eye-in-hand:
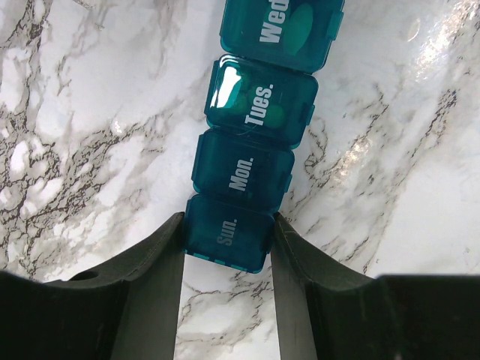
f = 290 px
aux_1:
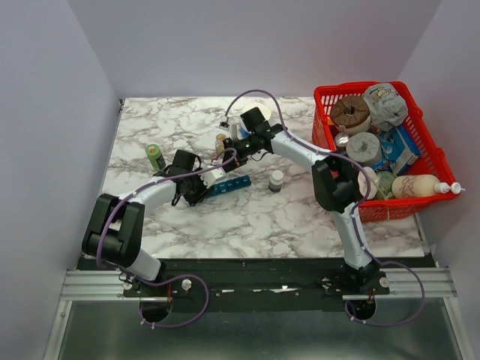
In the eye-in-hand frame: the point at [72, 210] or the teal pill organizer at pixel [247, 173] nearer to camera the teal pill organizer at pixel [247, 173]
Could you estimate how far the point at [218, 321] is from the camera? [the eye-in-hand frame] 0.181 metres
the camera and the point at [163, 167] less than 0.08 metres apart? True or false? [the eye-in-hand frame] false
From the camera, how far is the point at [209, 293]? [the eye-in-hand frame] 0.174 metres
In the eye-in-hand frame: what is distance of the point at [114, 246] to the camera 0.173 metres
